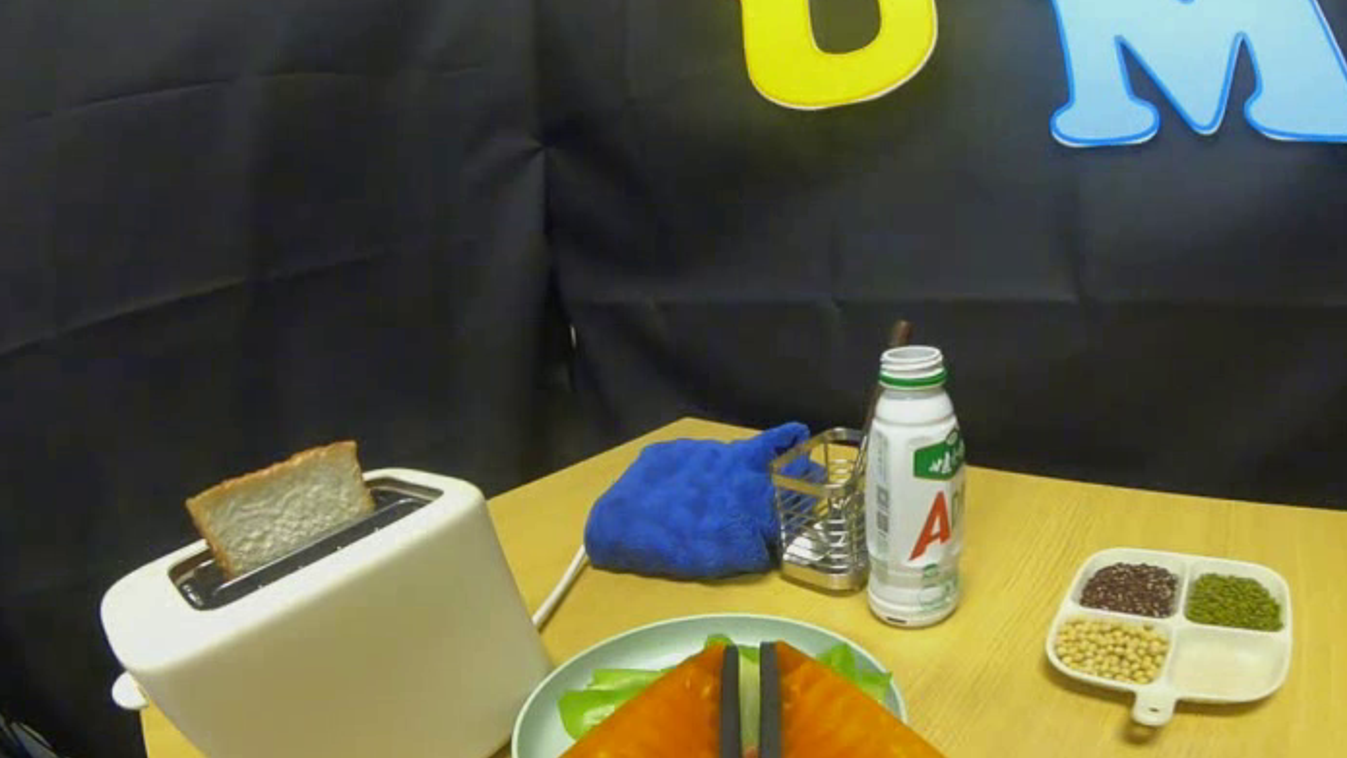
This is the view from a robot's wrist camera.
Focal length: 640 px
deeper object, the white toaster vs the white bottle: The white bottle.
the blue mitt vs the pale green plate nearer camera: The pale green plate.
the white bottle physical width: 6.1cm.
